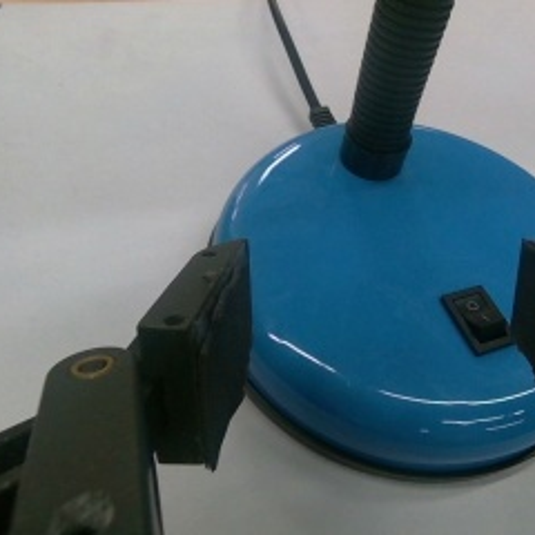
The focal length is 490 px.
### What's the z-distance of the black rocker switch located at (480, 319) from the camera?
Maybe 13.9 centimetres.

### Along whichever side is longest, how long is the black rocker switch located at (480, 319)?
around 1.9 centimetres

